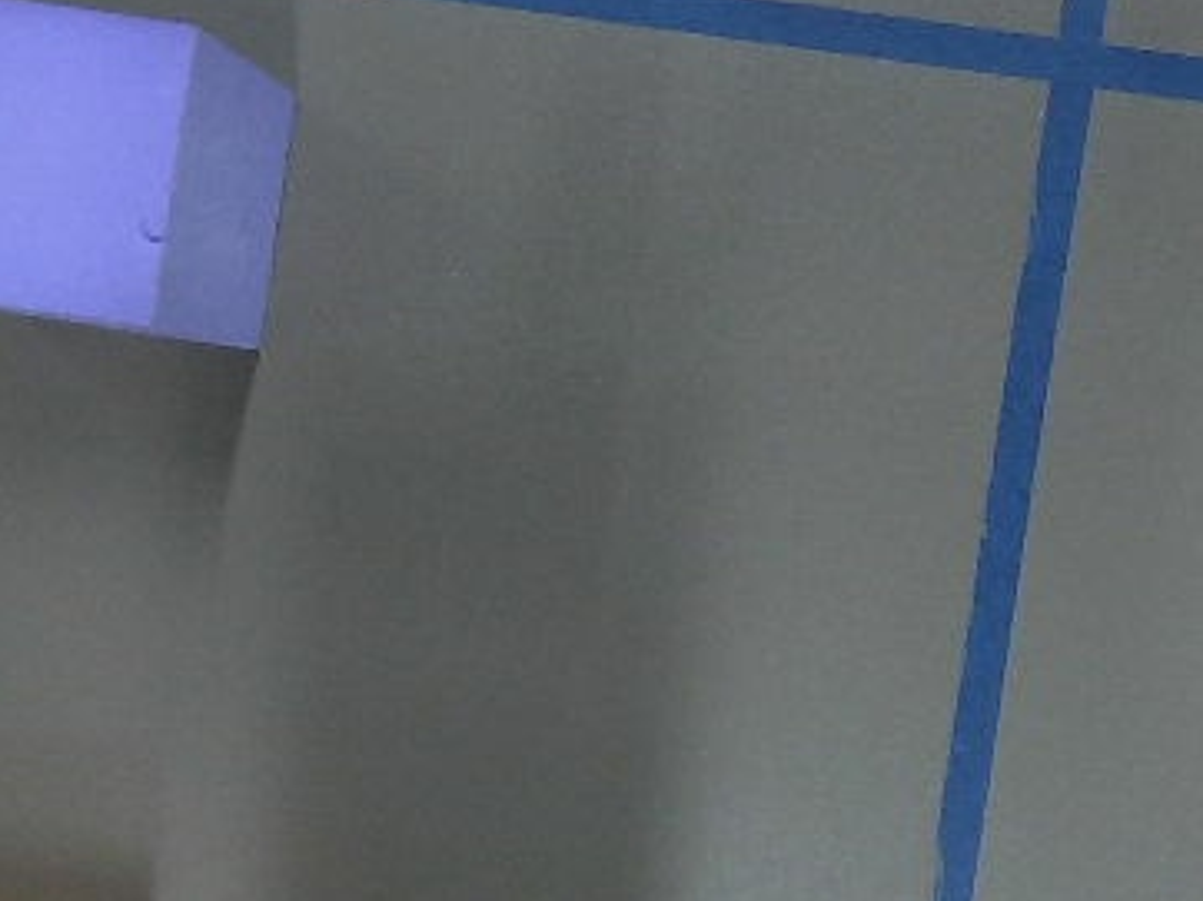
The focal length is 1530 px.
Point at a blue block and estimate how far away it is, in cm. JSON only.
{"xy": [74, 161], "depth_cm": 29.8}
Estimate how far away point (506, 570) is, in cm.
35.7
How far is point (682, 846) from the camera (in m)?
0.356
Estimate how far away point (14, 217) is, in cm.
29.8
